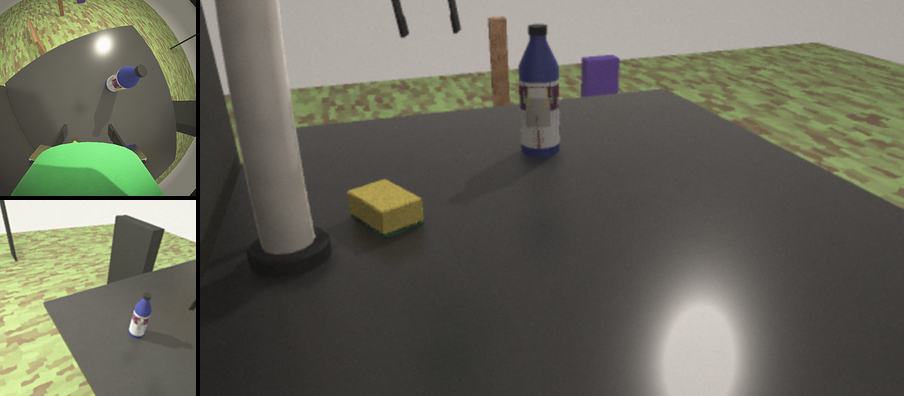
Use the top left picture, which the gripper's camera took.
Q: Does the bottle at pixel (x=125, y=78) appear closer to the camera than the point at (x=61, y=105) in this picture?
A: Yes.
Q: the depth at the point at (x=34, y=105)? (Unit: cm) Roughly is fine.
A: Roughly 31 centimeters.
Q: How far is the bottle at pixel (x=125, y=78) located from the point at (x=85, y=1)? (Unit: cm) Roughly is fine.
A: Roughly 276 centimeters.
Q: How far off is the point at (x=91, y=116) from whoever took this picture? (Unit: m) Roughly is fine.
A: Roughly 0.36 meters.
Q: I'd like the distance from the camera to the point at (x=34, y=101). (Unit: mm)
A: Roughly 311 millimeters.
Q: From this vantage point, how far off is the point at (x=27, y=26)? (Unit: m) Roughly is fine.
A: Roughly 1.04 meters.
